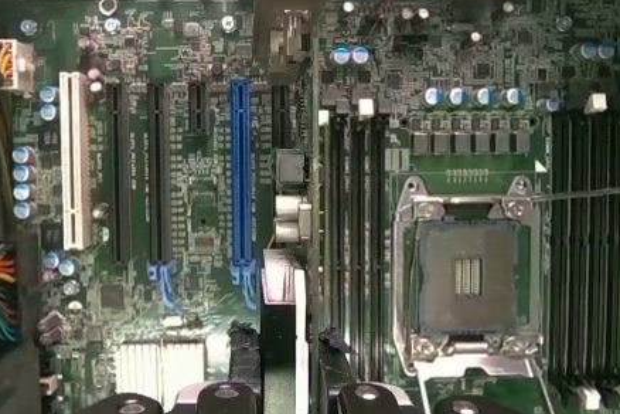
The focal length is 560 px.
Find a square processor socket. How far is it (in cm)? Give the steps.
Location: (467, 257)
Opposite edges: (467, 221), (467, 333)
Size in pixels = 333 - 221 = 112 px
Physical size ≈ 5.8 cm
Depth = focal length × physical size / size in pixels = 560 × 5.8 / 112 = 29.0 cm
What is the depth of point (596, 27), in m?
0.283
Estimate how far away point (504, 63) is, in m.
0.283
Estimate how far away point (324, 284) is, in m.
0.284
